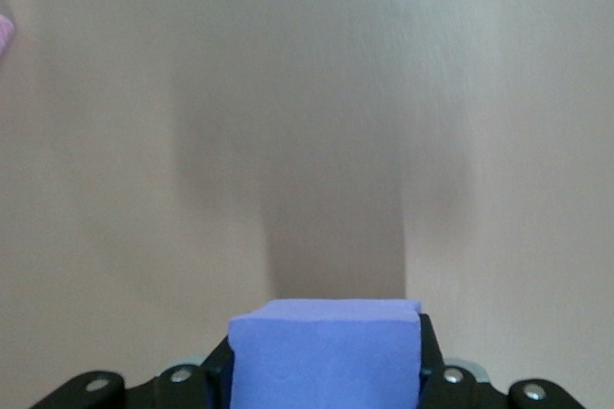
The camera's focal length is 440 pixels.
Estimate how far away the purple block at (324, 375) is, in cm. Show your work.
True size ≈ 5.3 cm
Endpoints: (234, 375), (418, 375)
Apparent size = 418 − 234 = 184 px
Depth = focal length × true size / apparent size = 440 × 5.3 / 184 = 12.7 cm
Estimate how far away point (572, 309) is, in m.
0.21
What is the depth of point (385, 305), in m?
0.15
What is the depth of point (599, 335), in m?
0.21
